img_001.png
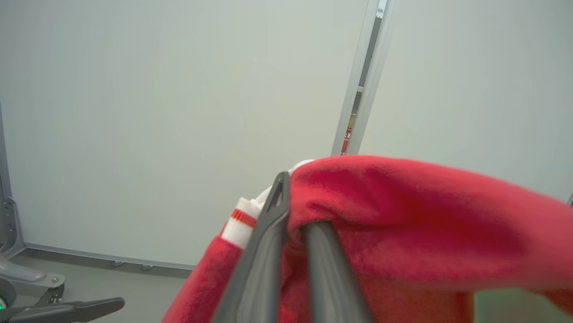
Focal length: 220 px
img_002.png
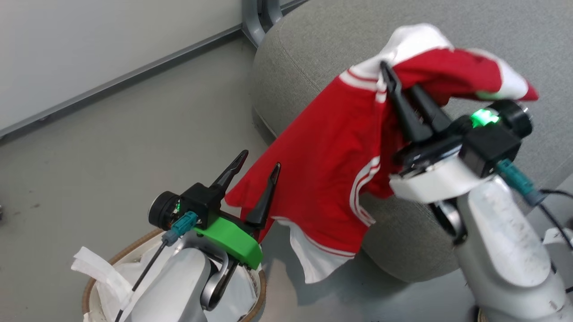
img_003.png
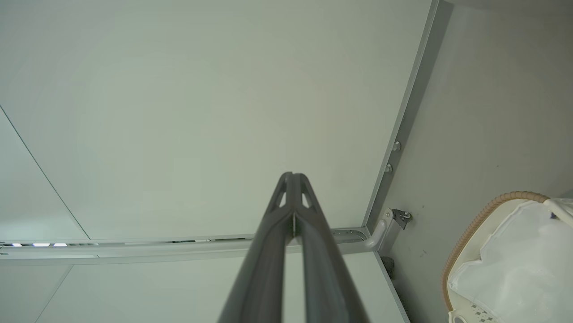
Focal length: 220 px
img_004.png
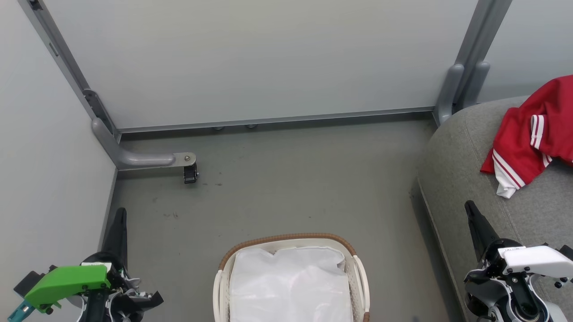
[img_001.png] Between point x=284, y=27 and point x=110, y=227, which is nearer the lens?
Point x=284, y=27.
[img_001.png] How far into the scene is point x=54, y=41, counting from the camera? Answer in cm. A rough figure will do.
52 centimetres.
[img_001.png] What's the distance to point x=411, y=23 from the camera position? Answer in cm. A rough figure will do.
59 centimetres.
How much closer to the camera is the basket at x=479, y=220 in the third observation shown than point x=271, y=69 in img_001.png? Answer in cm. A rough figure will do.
24 centimetres.
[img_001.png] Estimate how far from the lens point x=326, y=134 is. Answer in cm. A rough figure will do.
67 centimetres.
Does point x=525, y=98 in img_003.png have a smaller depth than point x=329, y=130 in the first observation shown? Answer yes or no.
Yes.
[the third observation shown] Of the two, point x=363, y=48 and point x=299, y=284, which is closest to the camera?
Point x=363, y=48.
